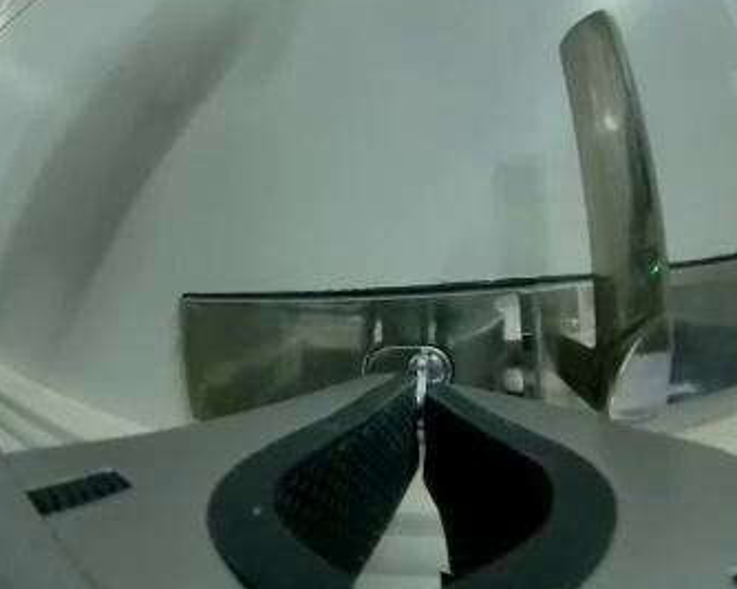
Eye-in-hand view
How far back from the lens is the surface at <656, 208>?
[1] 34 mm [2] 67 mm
2

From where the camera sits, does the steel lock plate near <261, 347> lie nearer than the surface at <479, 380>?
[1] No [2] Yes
1

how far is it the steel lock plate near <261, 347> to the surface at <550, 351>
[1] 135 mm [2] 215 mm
1

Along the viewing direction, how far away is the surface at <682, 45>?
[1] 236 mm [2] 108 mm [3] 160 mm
2

